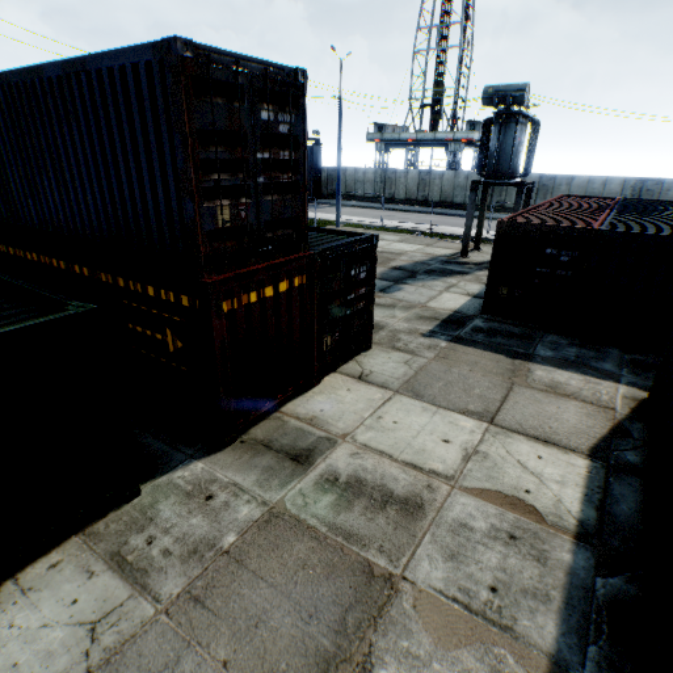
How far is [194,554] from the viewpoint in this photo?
210 inches

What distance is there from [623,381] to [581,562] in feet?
20.0

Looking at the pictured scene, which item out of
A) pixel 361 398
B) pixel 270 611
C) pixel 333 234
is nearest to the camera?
pixel 270 611

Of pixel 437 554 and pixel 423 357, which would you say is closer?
pixel 437 554

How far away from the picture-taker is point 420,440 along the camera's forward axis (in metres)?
7.68

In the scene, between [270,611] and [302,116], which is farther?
[302,116]

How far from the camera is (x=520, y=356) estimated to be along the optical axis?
1107cm

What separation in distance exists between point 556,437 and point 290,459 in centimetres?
497

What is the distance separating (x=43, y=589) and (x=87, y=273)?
18.4 ft

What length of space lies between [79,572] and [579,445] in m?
8.09

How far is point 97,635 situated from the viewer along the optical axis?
4.39 metres

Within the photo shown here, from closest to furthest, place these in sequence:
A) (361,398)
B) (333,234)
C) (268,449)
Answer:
(268,449), (361,398), (333,234)

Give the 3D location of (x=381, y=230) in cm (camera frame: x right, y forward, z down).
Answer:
(308, 2944, -731)

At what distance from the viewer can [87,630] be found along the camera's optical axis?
4.43 metres

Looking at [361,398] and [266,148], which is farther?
[361,398]

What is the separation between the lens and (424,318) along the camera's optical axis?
13.6 m

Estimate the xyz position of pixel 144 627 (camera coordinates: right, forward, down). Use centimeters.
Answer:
(-211, 448, 321)

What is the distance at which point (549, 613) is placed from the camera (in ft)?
15.6

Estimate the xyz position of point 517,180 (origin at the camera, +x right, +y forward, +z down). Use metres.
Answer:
(8.70, 20.58, -7.47)

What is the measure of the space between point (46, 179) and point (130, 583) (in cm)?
743

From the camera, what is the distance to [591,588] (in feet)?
16.5

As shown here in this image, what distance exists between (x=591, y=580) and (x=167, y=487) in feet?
19.6

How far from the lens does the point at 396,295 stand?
15.7m
